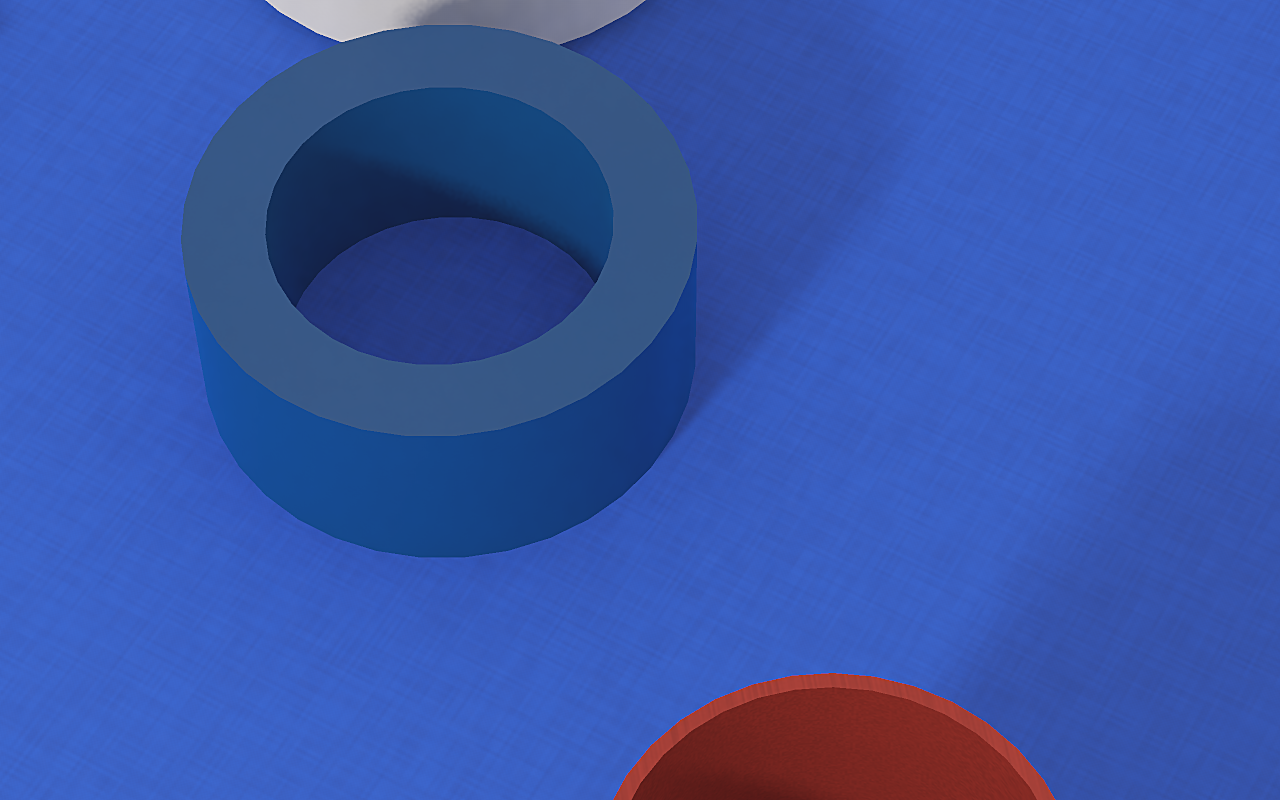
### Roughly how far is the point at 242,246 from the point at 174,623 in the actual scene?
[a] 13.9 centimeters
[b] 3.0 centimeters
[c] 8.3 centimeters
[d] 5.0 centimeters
[c] 8.3 centimeters

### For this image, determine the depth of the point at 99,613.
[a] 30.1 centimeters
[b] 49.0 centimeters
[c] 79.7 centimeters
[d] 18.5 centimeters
[c] 79.7 centimeters

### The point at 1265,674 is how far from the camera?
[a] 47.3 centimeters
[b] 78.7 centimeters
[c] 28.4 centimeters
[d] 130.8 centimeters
[b] 78.7 centimeters

